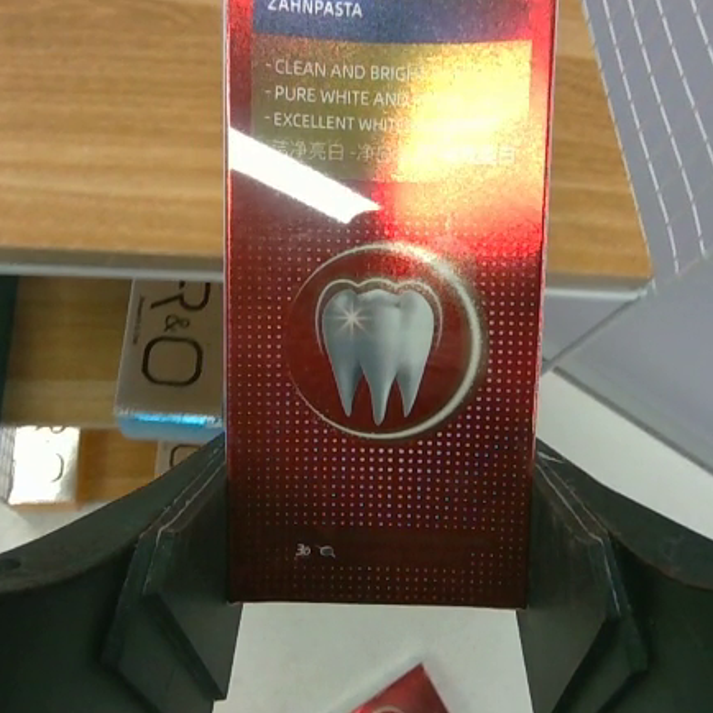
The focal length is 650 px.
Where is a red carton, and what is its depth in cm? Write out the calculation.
Position in the image: (390, 82)
Endpoints: (227, 284), (541, 284)
Size in pixels = 541 - 227 = 314 px
Physical size ≈ 5.3 cm
Distance from the camera = focal length × physical size / size in pixels = 650 × 5.3 / 314 = 11.0 cm
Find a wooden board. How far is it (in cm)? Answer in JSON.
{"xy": [43, 128], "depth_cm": 18.0}
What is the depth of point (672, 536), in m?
0.08
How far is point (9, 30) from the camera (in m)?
0.19
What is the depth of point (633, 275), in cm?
21.0
